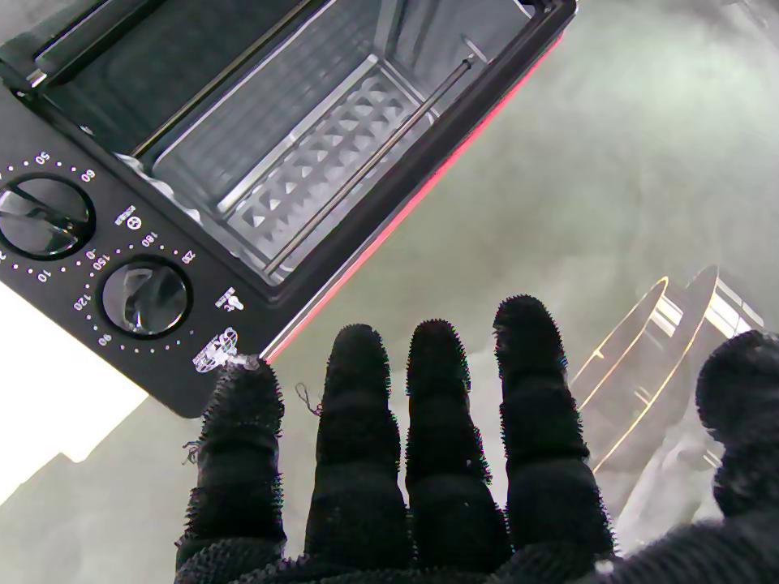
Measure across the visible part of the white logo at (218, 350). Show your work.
Real size ≈ 2.5 cm
Endpoints: (197, 370), (237, 334)
Size in pixels = √((237 − 197)² + (370 − 334)²) = 54 px
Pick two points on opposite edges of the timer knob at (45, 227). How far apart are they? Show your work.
Real size ≈ 3.8 cm
Endpoints: (36, 176), (51, 260)
Size in pixels = √((51 − 36)² + (260 − 176)²) = 85 px
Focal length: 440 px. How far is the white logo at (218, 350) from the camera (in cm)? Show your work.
Depth = focal length × real size / size in pixels = 440 × 2.5 / 54 = 20.4 cm
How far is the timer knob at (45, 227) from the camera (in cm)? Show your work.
Depth = focal length × real size / size in pixels = 440 × 3.8 / 85 = 19.7 cm
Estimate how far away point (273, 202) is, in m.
0.401
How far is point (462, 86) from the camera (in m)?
0.383
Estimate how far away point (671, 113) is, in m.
0.861
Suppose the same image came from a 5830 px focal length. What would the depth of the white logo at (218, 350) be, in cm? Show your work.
Depth = focal length × real size / size in pixels = 5830 × 2.5 / 54 = 269.9 cm
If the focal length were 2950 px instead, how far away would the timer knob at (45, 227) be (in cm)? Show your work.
Depth = focal length × real size / size in pixels = 2950 × 3.8 / 85 = 131.9 cm
